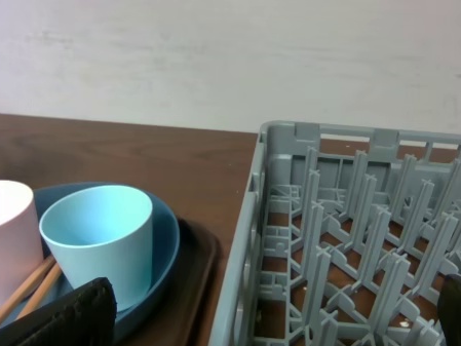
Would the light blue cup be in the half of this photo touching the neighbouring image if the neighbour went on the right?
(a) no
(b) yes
a
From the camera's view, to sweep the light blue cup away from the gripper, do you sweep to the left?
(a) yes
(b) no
a
